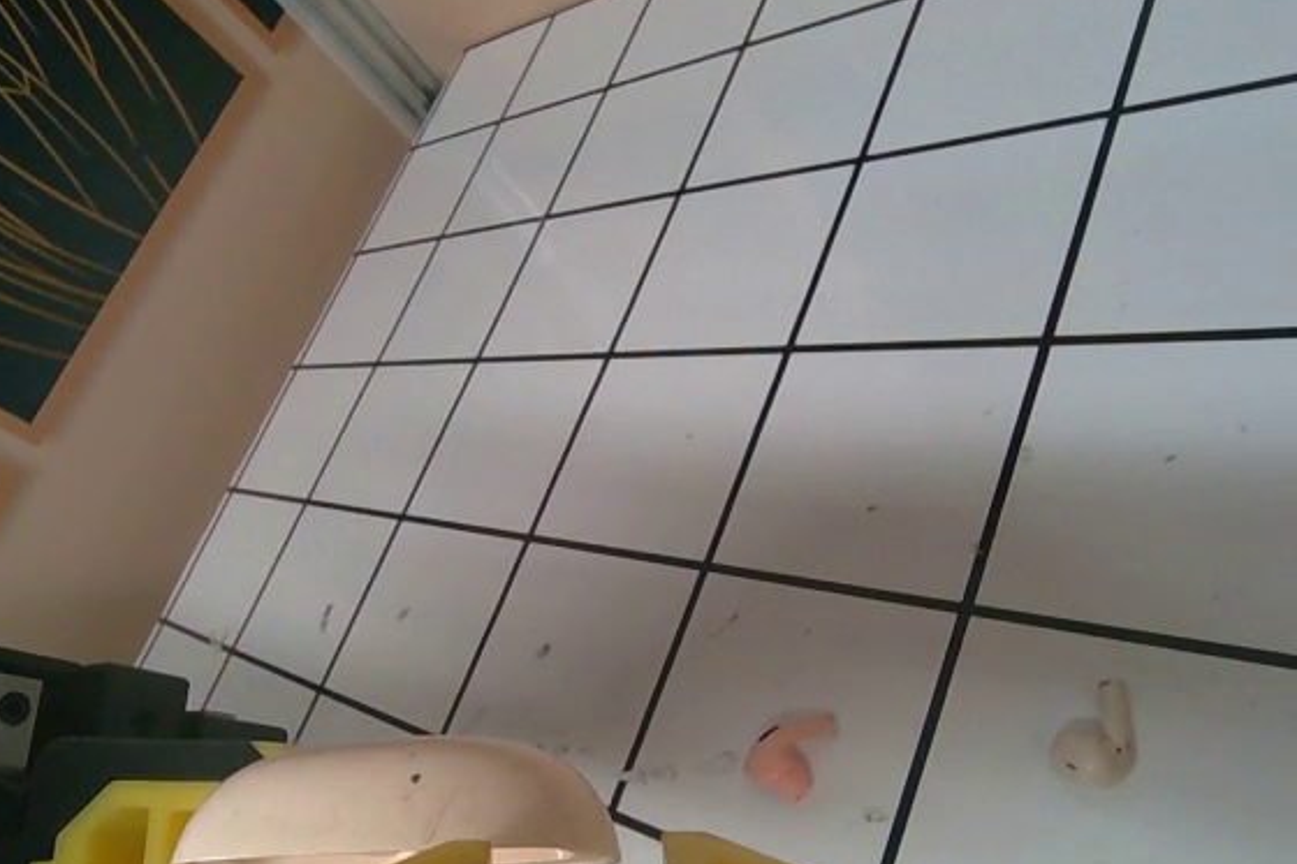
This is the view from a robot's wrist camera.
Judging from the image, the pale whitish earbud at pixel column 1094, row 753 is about 24 mm long.
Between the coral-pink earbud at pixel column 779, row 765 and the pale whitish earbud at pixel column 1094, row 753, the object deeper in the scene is the coral-pink earbud.
